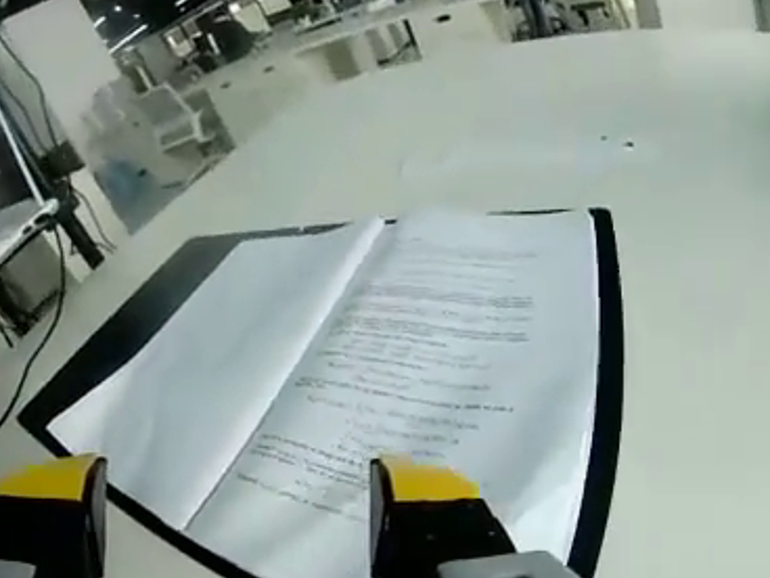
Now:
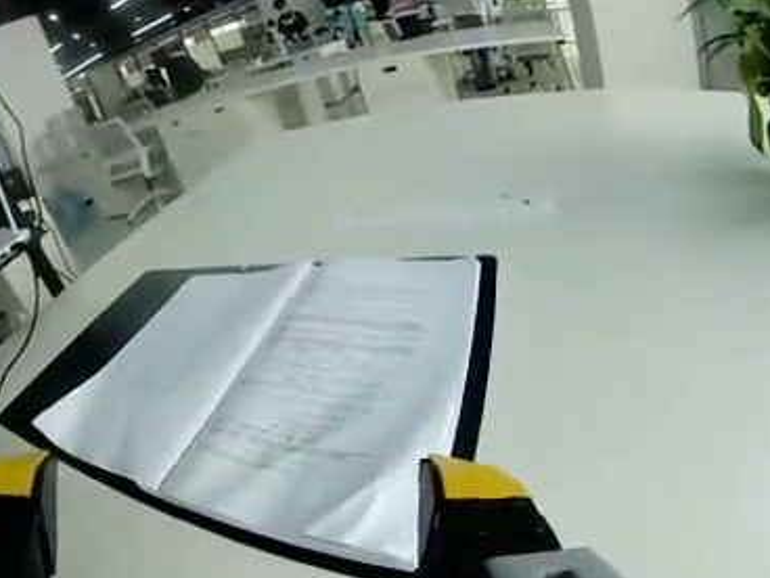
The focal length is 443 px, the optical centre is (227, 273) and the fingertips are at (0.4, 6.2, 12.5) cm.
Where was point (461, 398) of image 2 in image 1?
[594, 398]
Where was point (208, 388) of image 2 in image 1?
[258, 385]
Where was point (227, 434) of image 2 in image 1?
[276, 459]
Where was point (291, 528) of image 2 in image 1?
out of view
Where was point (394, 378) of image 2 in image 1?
[504, 375]
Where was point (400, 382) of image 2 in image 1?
[513, 381]
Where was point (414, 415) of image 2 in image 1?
[537, 429]
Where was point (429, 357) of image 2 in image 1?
[548, 343]
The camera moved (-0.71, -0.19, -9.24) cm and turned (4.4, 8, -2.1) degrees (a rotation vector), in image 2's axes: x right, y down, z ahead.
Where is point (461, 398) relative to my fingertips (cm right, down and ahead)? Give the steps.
Match in image 1: (594, 398)
Lens distortion: too large to triangulate
Depth ≈ 25.9 cm
Right of the camera ≈ 15.6 cm
Down from the camera ≈ 8.4 cm
Offset = (right, down, depth) - fingertips = (15.6, 8.4, 25.9) - (0.4, 6.2, 12.5) = (15.2, 2.2, 13.4) cm
Between the fingers? no
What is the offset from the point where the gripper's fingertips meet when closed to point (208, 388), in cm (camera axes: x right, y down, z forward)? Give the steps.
Match in image 1: (258, 385)
Lens distortion: small
Without the rotation = (258, 385) rotated by (-4.4, -8, 2.1) degrees = (191, 422)
Parallax in y = 422 - 388 = 34 px
Pixels from centre = 422 - 273 = 149 px
Depth = (focal length × move down - pixels from centre × move ahead) / parallax = (443 × (-0.19) - 149 × (-9.24)) / 34 = (-84.17 - (-1376.76)) / 34 = 1292.59 / 34 = 38.0 cm
Right of the camera ≈ -1.7 cm
Down from the camera ≈ 10.0 cm
Offset = (right, down, depth) - fingertips = (-1.7, 10.0, 38.0) - (0.4, 6.2, 12.5) = (-2.1, 3.8, 25.5) cm
Between the fingers? no
